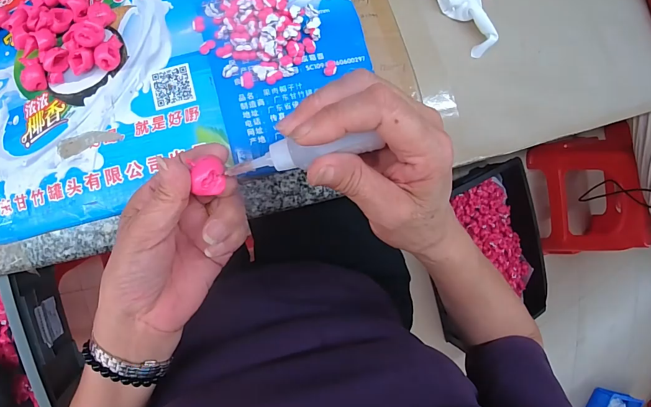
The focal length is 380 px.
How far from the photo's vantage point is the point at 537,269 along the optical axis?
1168 mm

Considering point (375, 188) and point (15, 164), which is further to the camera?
point (15, 164)

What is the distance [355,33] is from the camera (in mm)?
334

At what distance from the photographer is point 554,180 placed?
1236 mm

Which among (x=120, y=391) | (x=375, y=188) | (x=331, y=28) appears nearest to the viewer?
(x=375, y=188)

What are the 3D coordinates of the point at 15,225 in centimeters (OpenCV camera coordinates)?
(-27.1, 2.1, 25.7)

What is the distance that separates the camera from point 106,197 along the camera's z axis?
27.9cm

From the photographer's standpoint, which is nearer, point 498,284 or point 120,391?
point 120,391

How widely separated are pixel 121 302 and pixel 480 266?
0.256 m

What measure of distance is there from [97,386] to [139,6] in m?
0.329

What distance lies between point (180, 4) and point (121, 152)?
0.476ft

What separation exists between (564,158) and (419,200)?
1.335 meters

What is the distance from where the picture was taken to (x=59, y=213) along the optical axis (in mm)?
269

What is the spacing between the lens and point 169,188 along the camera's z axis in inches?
8.27

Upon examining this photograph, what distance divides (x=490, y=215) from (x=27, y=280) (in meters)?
1.190

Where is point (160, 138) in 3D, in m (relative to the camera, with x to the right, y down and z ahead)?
(-0.134, -0.054, 0.290)

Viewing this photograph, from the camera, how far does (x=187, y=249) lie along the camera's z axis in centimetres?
24.7

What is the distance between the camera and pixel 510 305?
312 mm

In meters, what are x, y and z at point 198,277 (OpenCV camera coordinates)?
(-0.084, 0.050, 0.243)

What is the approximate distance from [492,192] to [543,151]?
35.0 cm

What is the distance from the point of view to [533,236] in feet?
3.780

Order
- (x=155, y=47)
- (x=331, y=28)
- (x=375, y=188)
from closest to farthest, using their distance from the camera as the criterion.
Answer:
1. (x=375, y=188)
2. (x=155, y=47)
3. (x=331, y=28)
